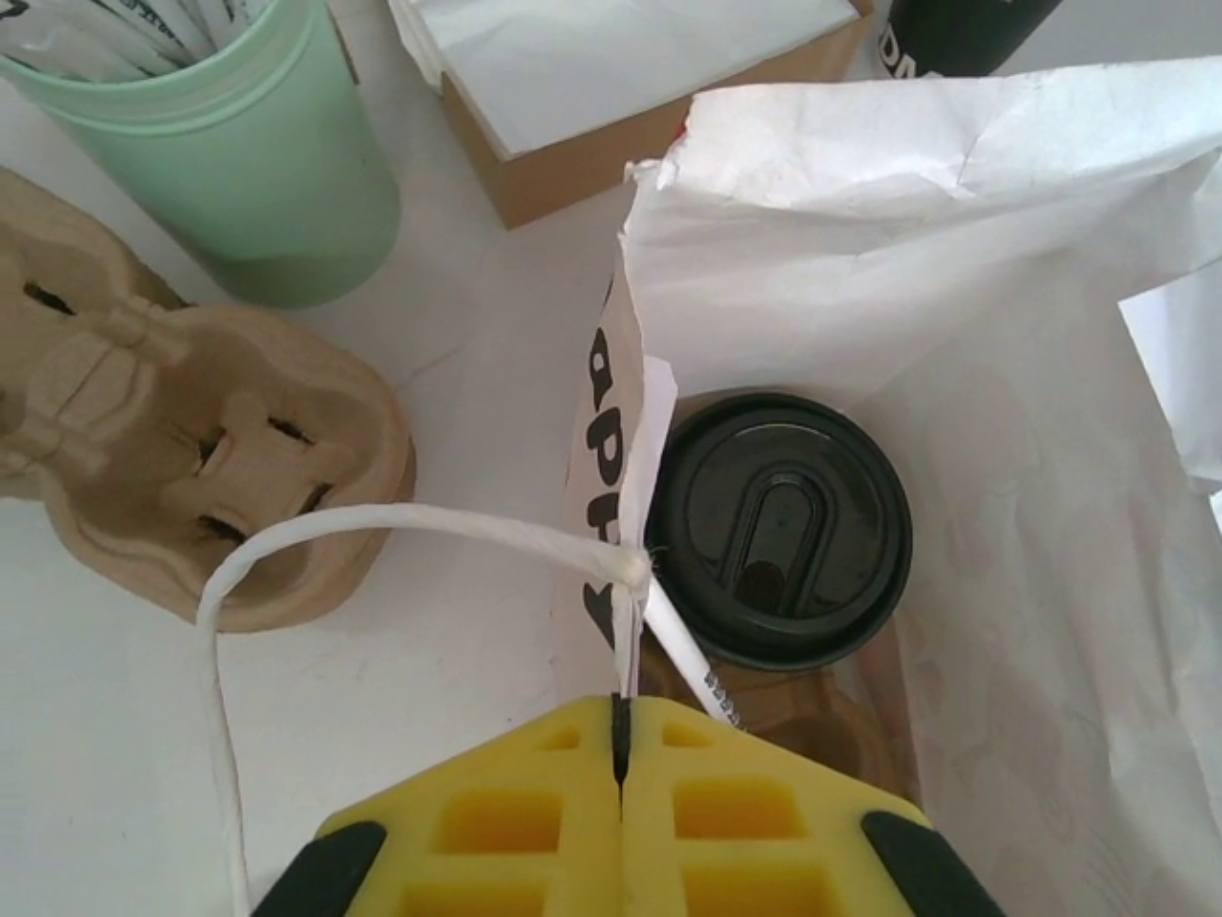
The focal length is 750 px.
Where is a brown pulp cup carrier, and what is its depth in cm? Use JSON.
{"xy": [167, 428], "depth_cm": 27.4}
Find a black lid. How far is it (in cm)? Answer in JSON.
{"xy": [778, 535], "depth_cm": 23.1}
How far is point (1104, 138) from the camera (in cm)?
13.6
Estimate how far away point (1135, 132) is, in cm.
13.6
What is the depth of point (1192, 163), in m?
0.148
